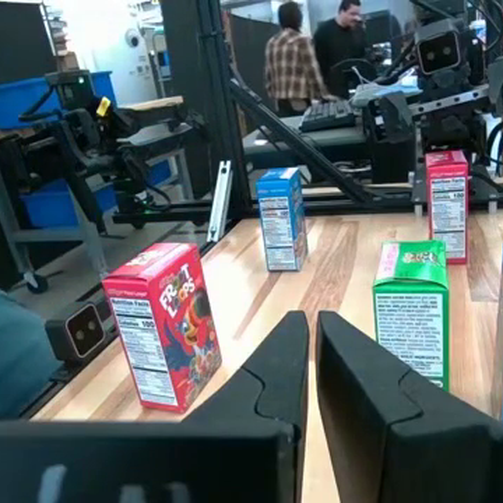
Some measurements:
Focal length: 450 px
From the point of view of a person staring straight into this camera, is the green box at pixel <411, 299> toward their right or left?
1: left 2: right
1

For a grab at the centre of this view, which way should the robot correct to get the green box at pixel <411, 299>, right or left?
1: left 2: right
2

